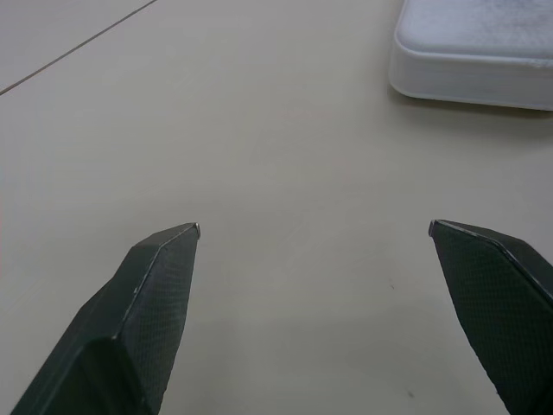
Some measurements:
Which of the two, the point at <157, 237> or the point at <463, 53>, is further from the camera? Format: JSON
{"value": "point at <463, 53>"}
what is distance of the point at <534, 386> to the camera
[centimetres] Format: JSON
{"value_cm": 6.2}
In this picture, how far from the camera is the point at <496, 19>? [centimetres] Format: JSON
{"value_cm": 14.7}
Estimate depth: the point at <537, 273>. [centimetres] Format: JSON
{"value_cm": 6.3}
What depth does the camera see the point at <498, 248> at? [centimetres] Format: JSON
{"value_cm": 7.1}
